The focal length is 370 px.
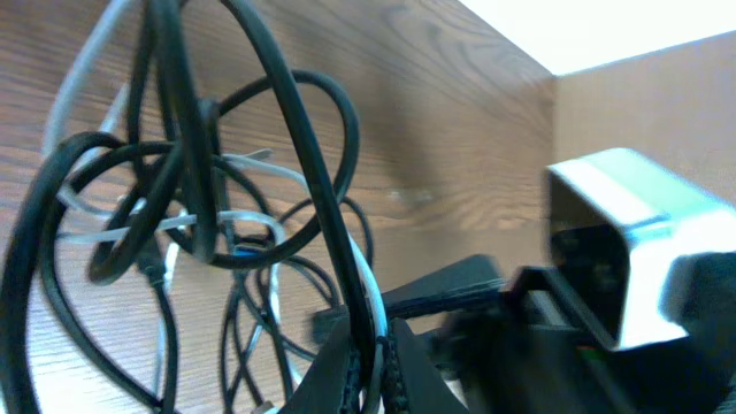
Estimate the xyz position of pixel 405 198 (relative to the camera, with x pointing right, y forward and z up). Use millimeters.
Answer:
(44, 477, 11)

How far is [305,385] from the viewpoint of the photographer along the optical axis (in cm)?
6.1

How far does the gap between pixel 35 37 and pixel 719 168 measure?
0.902 metres

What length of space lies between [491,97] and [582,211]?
0.578 metres

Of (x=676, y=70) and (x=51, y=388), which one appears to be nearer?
(x=51, y=388)

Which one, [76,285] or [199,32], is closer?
[76,285]

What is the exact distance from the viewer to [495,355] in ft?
0.517

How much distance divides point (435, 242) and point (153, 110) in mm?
375

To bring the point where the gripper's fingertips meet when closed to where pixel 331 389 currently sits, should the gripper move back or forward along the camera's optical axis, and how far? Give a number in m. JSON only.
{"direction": "back", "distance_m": 0.035}

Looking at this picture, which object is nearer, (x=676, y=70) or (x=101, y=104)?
(x=101, y=104)

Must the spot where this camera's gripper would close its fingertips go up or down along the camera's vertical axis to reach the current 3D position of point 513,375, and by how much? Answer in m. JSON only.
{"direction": "down", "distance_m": 0.031}

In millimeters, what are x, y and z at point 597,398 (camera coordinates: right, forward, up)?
(71, 116, -60)

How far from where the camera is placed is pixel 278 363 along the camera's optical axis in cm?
33.1

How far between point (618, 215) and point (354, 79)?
36.1 cm

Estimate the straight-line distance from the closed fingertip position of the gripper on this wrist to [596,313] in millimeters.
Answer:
73

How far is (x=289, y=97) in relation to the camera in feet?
0.271

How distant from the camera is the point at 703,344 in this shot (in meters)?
0.089

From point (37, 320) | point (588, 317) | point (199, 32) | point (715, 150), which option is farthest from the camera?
point (715, 150)

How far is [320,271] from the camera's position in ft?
1.254

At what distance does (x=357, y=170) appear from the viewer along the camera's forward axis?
1.372ft

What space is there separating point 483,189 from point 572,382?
519mm

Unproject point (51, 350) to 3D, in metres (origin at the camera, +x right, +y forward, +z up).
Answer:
(-0.203, 0.235, -0.091)

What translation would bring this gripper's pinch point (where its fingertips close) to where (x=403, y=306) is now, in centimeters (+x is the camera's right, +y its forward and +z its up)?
(1.4, 5.2, -0.5)

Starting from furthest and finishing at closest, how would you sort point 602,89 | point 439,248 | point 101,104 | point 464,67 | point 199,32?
point 602,89 > point 464,67 > point 439,248 > point 199,32 > point 101,104

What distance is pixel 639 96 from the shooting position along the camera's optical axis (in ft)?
2.360

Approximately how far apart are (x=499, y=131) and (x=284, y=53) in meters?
0.432

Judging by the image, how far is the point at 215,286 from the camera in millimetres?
309
